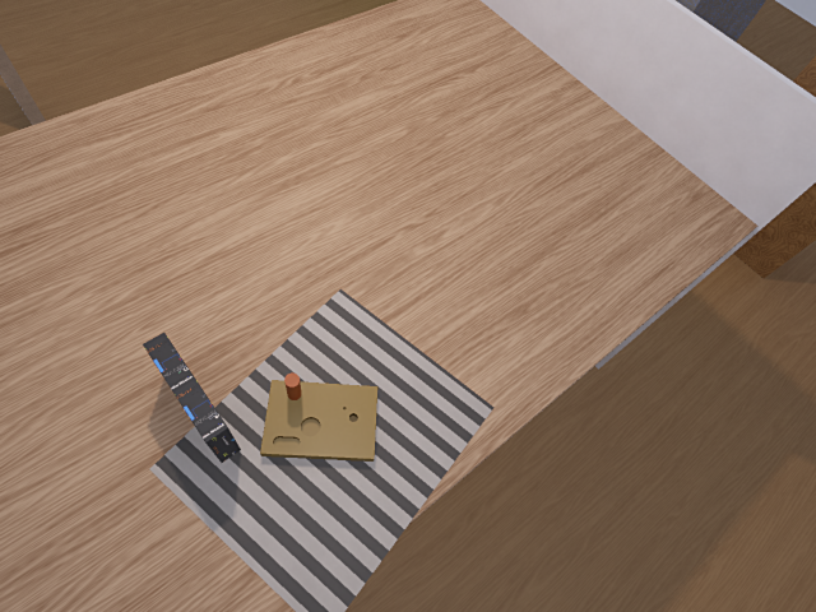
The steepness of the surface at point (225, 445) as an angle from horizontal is 90°.
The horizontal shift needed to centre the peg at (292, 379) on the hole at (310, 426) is 7 centimeters.
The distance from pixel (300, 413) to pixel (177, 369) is 22 centimeters.
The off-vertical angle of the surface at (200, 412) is 90°.
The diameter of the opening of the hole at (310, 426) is 3 centimeters.
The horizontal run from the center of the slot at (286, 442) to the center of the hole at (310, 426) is 5 centimeters.
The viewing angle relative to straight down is 30°.
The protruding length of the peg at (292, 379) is 7 centimeters.
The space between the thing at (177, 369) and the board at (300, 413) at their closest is 4 centimeters.
